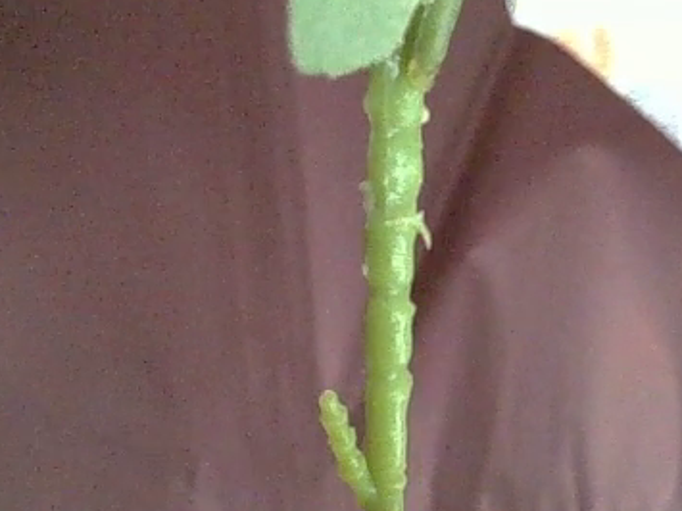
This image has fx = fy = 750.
Q: From the camera, how far is the crimson paper at 33,229, in centimeters? No need to be exact. Leave out the unit.
A: 14
Q: Which of pixel 594,104 and pixel 58,329 is at the greater distance from the camera?
A: pixel 594,104
Q: Estimate the distance that separates pixel 544,43 and pixel 45,2. In centimeters, please. No need to be exact. Leave out the unit.
A: 18
Q: Depth reading at pixel 45,2, in centimeters? No need to be exact. Leave out the unit.
A: 15
Q: checking depth order, pixel 133,266 or pixel 544,43 nearer the camera?
A: pixel 133,266
Q: need distance pixel 584,93 to the crimson paper at 33,229
In centimeters, please. No need to be exact. Leave out the unit.
A: 20
Q: Less than 6 cm from the camera: is that where pixel 171,462 is?
A: No
Q: Does pixel 584,93 fall at a range of less than 10 cm from the camera?
A: No
